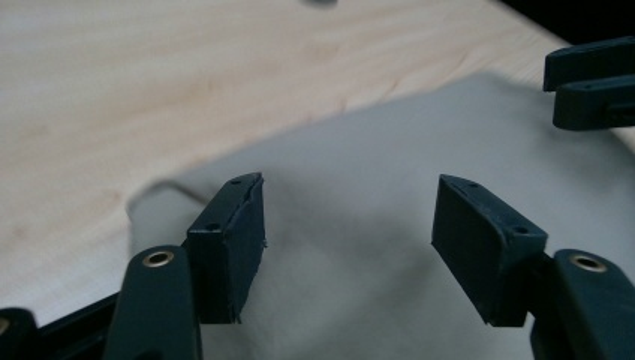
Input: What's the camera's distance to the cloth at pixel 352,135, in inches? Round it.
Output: 9 inches
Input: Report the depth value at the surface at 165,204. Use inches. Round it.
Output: 7 inches
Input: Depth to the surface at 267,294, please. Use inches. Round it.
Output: 6 inches
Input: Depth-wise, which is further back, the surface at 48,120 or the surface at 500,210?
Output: The surface at 48,120
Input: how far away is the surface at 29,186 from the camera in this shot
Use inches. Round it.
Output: 7 inches
